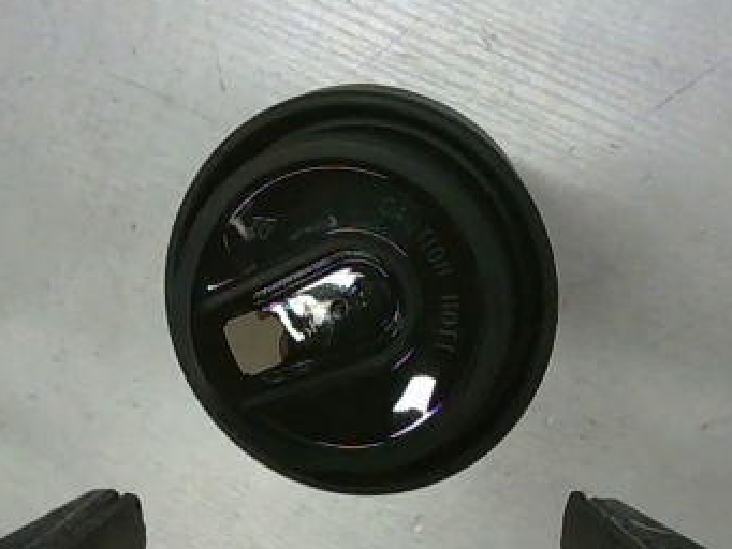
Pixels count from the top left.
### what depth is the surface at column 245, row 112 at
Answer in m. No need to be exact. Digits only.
0.29

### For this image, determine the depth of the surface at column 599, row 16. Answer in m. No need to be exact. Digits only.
0.26

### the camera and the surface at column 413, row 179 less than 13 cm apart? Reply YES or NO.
NO.

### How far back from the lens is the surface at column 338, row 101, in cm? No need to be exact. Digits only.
18

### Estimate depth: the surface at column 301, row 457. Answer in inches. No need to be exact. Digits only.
7

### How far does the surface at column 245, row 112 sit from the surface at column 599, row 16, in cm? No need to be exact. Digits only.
11

